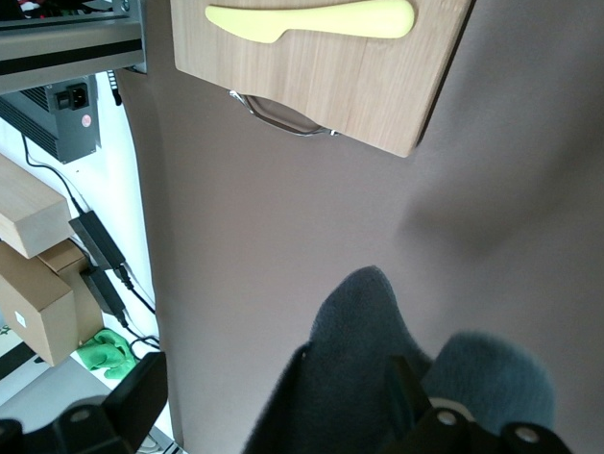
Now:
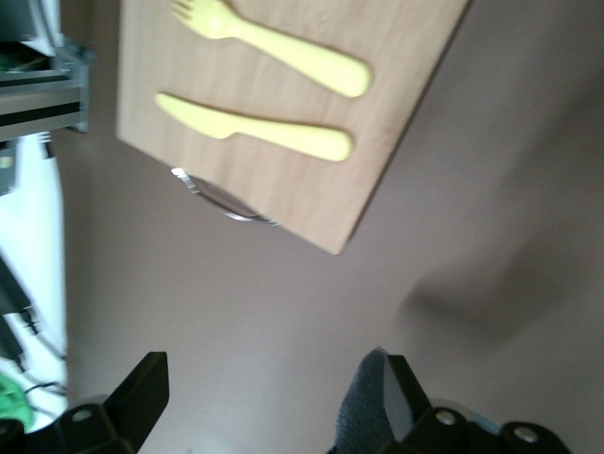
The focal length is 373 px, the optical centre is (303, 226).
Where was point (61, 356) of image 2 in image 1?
[153, 310]
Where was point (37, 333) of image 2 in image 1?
[133, 287]
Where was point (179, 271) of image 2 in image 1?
[246, 207]
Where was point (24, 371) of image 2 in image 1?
[127, 325]
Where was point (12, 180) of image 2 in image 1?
[96, 139]
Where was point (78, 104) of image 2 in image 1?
[137, 42]
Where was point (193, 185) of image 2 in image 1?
[250, 107]
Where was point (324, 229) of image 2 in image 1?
[390, 129]
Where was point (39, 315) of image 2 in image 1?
[133, 270]
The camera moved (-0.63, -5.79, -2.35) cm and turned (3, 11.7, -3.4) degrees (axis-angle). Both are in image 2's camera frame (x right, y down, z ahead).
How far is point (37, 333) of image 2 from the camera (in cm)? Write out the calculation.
Same point in image 1: (133, 287)
Lens distortion: small
Without the rotation = (133, 287) rotated by (-3, -11.7, 3.4) degrees = (23, 302)
Shift in y = 302 - 333 = -31 px
Pixels from centre = 302 - 226 = 76 px
Depth = (focal length × move down - pixels from centre × move ahead) / shift = (373 × (-5.79) - 76 × (-2.35)) / (-31) = (-2159.67 - (-178.6)) / (-31) = -1981.07 / (-31) = 63.9 cm
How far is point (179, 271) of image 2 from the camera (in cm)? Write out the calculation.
Same point in image 1: (246, 207)
Lens distortion: small
Without the rotation = (246, 207) rotated by (-3, -11.7, 3.4) degrees = (165, 220)
Shift in y = 220 - 271 = -51 px
Pixels from centre = 220 - 226 = -6 px
Depth = (focal length × move down - pixels from centre × move ahead) / shift = (373 × (-5.79) - (-6) × (-2.35)) / (-51) = (-2159.67 - 14.1) / (-51) = -2173.77 / (-51) = 42.6 cm
